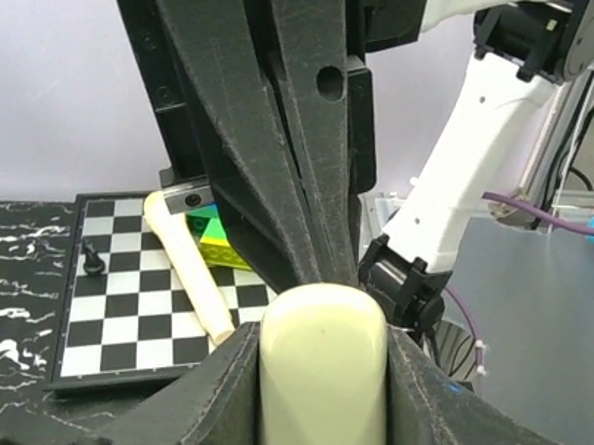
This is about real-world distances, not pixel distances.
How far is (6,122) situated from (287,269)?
0.710m

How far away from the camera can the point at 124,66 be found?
0.730 metres

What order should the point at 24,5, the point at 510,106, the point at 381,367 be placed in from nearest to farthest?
the point at 381,367, the point at 510,106, the point at 24,5

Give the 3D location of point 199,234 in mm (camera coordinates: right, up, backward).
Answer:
(-120, -15, -723)

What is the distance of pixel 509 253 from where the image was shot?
79.4 centimetres

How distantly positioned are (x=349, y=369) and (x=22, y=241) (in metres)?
0.720

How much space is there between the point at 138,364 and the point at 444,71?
52.0 cm

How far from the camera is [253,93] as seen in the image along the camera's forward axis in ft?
0.525

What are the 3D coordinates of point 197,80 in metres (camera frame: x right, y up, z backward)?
(-0.026, 0.037, -0.157)

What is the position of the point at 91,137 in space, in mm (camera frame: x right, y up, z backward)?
(-270, 112, -787)

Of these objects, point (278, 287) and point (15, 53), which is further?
point (15, 53)

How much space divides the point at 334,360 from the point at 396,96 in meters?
0.699

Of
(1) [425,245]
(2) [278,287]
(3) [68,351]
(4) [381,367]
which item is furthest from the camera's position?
(3) [68,351]

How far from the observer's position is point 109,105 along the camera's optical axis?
759 mm

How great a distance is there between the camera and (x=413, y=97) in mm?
780

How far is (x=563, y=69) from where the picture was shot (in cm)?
44.8

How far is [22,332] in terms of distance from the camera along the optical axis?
2.064 ft

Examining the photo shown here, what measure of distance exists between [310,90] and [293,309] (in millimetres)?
68

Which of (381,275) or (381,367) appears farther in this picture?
(381,275)

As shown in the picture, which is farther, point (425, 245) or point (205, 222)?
point (205, 222)

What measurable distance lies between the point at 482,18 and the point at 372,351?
0.432m

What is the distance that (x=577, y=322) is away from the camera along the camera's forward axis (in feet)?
2.286

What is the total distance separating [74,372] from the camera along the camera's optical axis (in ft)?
1.865
